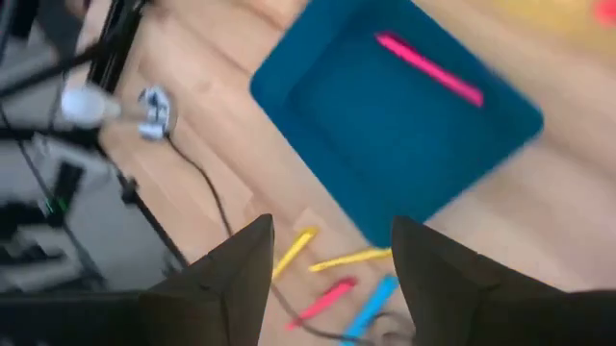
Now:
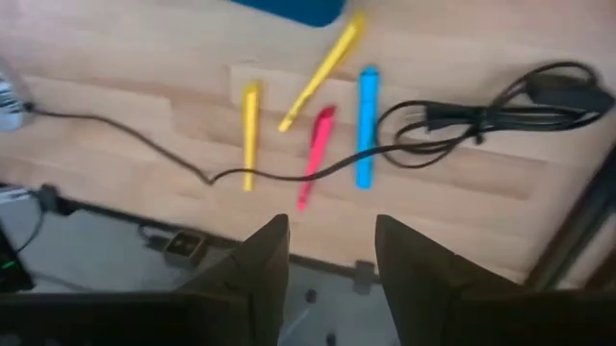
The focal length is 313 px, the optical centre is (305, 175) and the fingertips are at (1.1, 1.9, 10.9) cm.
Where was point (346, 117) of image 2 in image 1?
[360, 293]
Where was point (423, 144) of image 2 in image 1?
out of view
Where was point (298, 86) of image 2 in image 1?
[341, 253]
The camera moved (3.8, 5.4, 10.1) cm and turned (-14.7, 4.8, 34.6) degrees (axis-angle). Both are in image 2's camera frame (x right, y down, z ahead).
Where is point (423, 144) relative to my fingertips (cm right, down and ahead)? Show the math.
In image 1: out of view, so can't triangulate
Depth by eye ≈ 29.6 cm
Right of the camera = (x − centre x) × depth ÷ focal length = (423 − 305) × 29.6 ÷ 313 = 11.2 cm
Down from the camera = (y − centre y) × depth ÷ focal length = (144 − 175) × 29.6 ÷ 313 = -2.9 cm
Offset = (right, down, depth) − fingertips = (11.2, -2.9, 29.6) − (1.1, 1.9, 10.9) = (10.1, -4.8, 18.7) cm
Between the fingers? no
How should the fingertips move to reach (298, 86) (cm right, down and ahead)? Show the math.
In image 1: (341, 253)
Lens distortion: small
With the camera's turn undone = (341, 253) rotated by (14.7, -4.8, -34.6) degrees = (329, 150)
Shift in y = 150 − 86 = 64 px
Pixels from centre = 150 − 175 = -25 px
Depth = (focal length × move down − pixels from centre × move ahead) ÷ shift = (313 × 5.4 − (-25) × 10.1) ÷ 64 = (1690.2 − (-252.5)) ÷ 64 = 1942.7 ÷ 64 = 30.4 cm
Right of the camera = (x − centre x) × depth ÷ focal length = (298 − 305) × 30.4 ÷ 313 = -0.7 cm
Down from the camera = (y − centre y) × depth ÷ focal length = (86 − 175) × 30.4 ÷ 313 = -8.6 cm
Offset = (right, down, depth) − fingertips = (-0.7, -8.6, 30.4) − (1.1, 1.9, 10.9) = (-1.8, -10.5, 19.5) cm
Between the fingers? no
